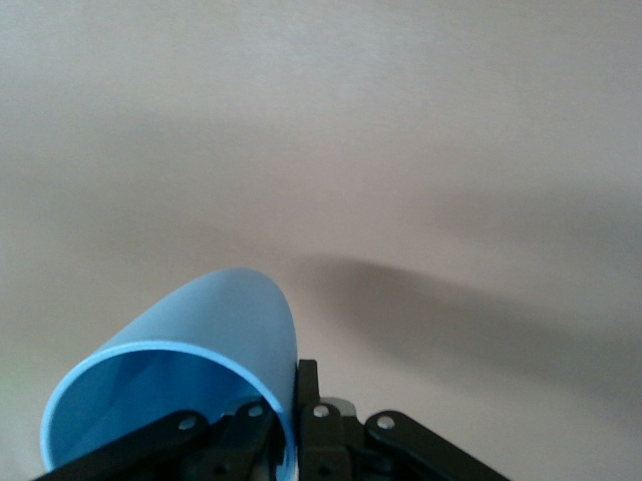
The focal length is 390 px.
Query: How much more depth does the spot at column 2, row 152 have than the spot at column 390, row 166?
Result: Around 12.1 centimeters, I think.
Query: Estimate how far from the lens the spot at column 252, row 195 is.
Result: It's roughly 29.3 centimeters from the lens.
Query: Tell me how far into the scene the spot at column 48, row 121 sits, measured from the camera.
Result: Estimated at 34.1 centimeters.
